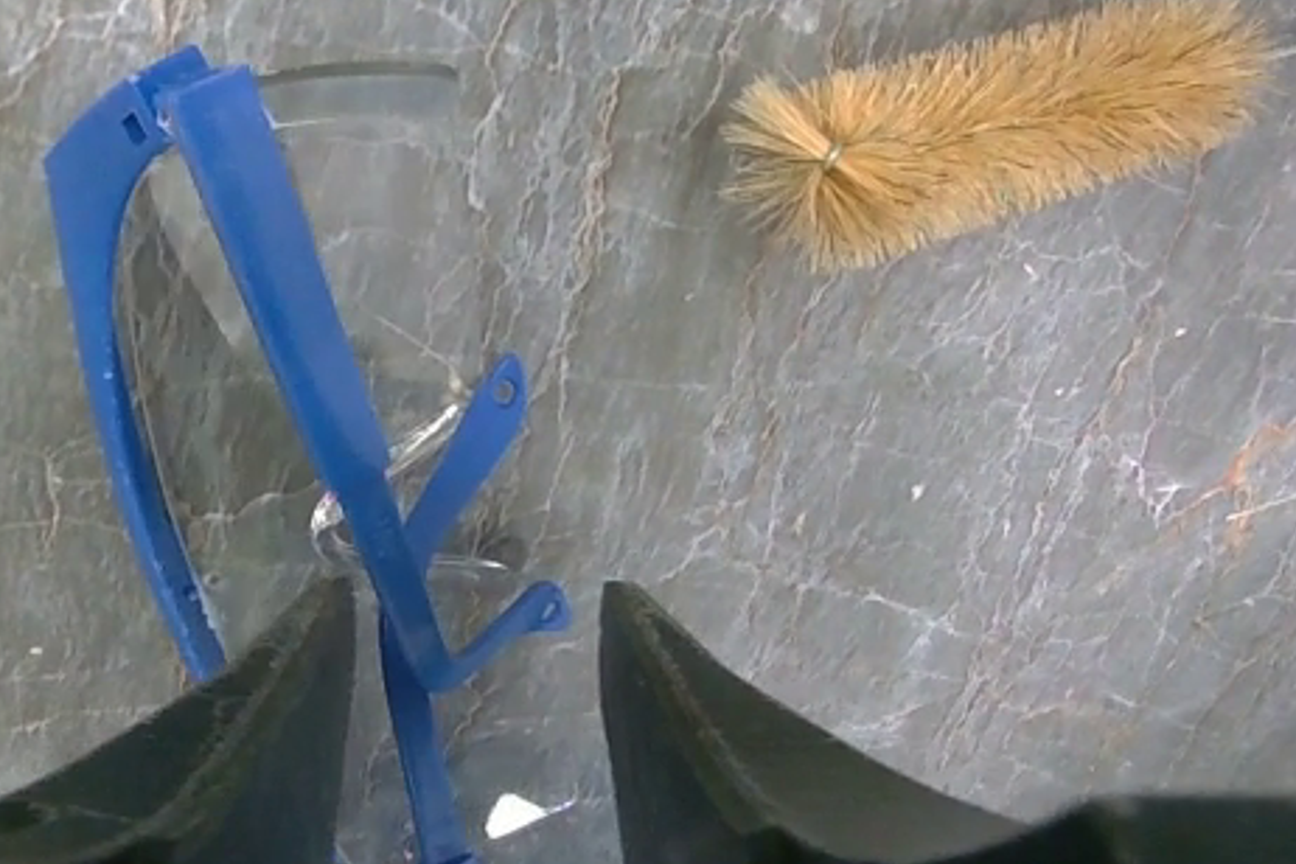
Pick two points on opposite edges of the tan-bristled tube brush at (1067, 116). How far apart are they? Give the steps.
True size ≈ 8.3 cm
Edge pixels: (730, 191), (1266, 73)
Apparent size = sqrt((1266 - 730)^2 + (191 - 73)^2) = 549 px
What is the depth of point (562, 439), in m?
0.175
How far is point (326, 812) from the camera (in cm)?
12.0
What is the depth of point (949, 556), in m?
0.217
